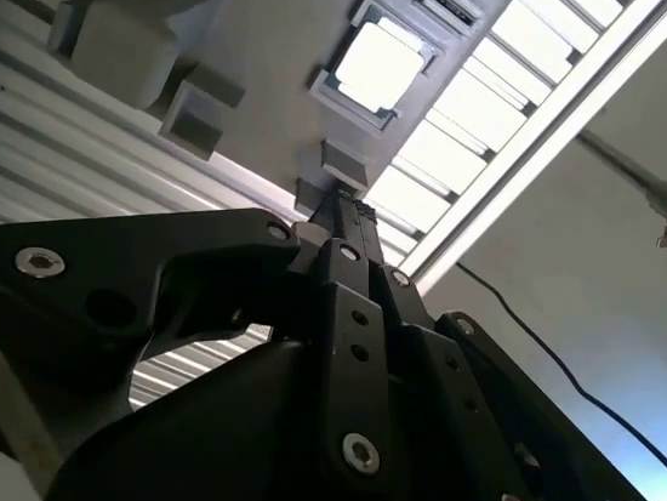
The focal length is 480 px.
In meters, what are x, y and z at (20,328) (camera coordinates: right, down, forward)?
(-0.043, 0.011, 0.065)

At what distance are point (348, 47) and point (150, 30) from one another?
5.63 inches

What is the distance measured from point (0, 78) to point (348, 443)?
346 mm

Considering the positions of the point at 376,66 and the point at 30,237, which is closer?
the point at 30,237

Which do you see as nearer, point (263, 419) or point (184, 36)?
point (263, 419)

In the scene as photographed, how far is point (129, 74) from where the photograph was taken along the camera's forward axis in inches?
6.40

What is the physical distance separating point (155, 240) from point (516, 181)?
31.1cm

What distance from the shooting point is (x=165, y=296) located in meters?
0.089

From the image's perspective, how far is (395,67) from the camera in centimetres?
27.9

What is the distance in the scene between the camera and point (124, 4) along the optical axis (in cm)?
16.0

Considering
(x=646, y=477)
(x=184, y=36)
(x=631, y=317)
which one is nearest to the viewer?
(x=184, y=36)

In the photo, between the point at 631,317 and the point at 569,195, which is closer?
the point at 569,195

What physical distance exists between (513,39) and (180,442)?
0.311 m

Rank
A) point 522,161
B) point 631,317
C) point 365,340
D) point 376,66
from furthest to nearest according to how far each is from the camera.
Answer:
point 631,317 → point 522,161 → point 376,66 → point 365,340

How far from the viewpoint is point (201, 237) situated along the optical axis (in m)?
0.093

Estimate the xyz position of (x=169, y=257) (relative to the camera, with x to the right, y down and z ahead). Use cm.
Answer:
(-2.9, 0.1, 8.4)

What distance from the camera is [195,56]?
0.289 metres

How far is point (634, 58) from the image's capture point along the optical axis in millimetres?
301

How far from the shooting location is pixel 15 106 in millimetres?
308

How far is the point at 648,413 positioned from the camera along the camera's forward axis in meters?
1.843

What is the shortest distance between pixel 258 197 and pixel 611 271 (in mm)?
1425

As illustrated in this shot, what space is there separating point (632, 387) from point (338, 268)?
2.039 metres

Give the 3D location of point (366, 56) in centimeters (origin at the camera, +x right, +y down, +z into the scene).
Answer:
(1.9, -11.3, 27.6)
